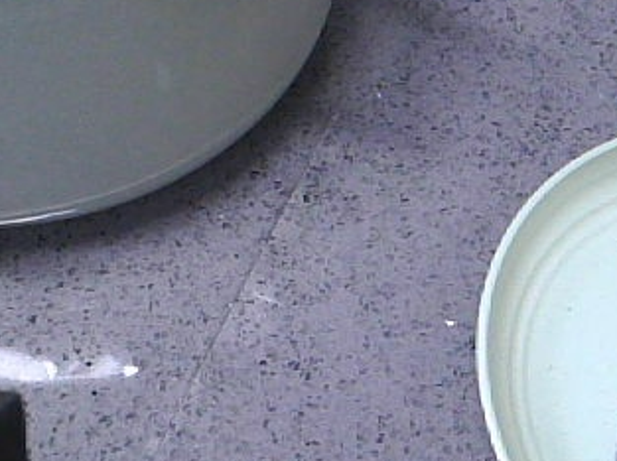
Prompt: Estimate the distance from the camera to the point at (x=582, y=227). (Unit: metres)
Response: 0.353

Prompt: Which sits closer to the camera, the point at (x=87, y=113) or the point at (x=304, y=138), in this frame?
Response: point at (x=87, y=113)

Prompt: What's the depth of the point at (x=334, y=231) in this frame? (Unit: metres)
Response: 0.367

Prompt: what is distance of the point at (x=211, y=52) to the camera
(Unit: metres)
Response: 0.299

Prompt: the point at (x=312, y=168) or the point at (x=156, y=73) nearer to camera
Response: point at (x=156, y=73)

